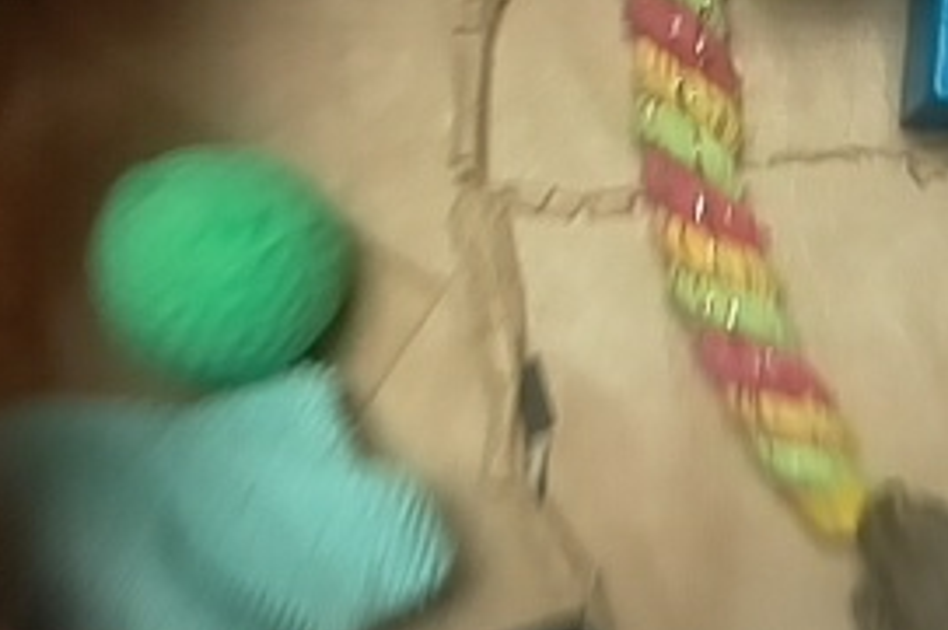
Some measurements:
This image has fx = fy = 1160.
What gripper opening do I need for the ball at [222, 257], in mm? That'd be about 44 millimetres.
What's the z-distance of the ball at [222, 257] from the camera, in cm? About 18.9 centimetres.
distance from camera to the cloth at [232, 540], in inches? Depth: 7.6 inches.
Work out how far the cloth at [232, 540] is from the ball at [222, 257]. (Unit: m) Somewhere around 0.047 metres.
